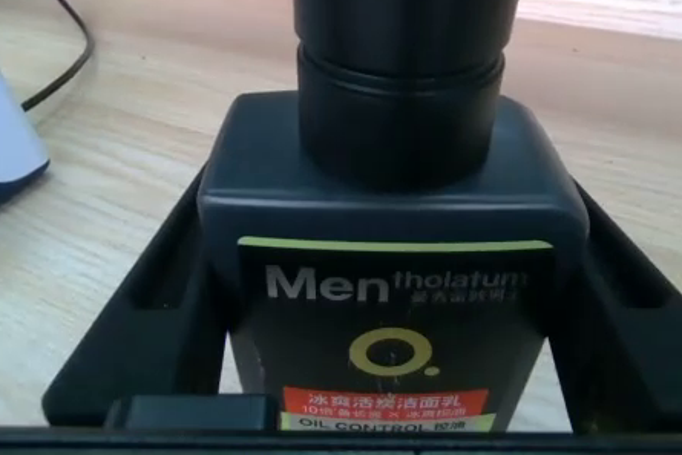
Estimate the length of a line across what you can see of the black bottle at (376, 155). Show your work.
Physical size ≈ 6.6 cm
Endpoints: (225, 123), (580, 198)
Apparent size = √((580 − 225)² + (198 − 123)²) = 363 px
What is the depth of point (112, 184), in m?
0.251
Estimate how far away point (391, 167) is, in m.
0.080
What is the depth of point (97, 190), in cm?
24.8
